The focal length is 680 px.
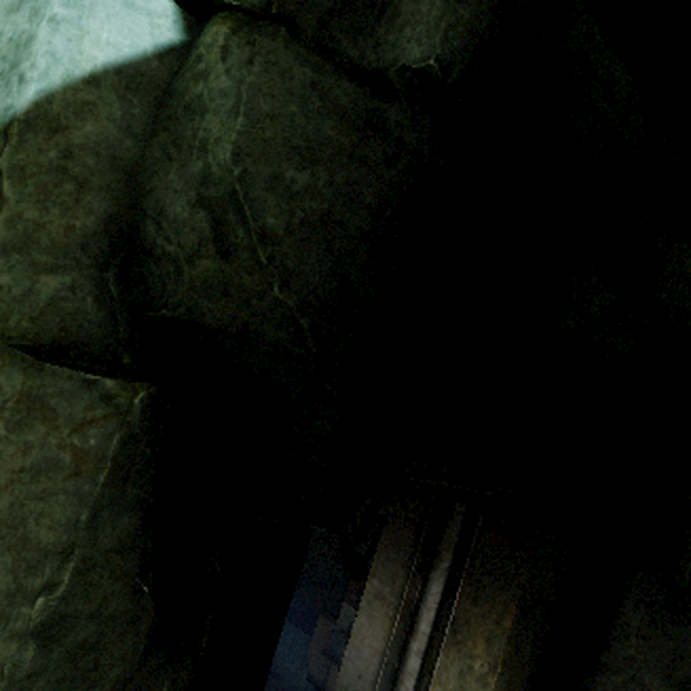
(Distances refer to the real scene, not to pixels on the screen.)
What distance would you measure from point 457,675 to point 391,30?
494 centimetres

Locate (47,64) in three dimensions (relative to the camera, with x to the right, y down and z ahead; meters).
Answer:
(-1.00, -0.96, 2.52)

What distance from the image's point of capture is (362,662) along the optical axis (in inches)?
257

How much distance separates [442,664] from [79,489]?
429cm

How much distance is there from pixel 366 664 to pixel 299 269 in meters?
5.27

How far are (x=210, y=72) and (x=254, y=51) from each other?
0.57ft

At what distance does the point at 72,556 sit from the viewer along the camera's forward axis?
2364 millimetres

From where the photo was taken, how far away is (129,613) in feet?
8.42

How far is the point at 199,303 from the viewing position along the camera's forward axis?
8.07 feet

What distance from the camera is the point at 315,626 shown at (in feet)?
32.5

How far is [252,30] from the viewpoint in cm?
247

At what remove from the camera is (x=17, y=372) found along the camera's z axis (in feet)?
7.88

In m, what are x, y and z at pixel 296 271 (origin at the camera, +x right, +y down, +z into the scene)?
(-0.15, -0.25, 2.40)

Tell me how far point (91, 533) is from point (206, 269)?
97 cm

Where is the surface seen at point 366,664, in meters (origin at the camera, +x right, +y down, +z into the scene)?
(0.25, 3.08, 6.46)

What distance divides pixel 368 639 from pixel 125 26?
5711mm

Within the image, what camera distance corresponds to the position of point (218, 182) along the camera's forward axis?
96.2 inches

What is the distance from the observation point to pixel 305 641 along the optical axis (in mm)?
9811
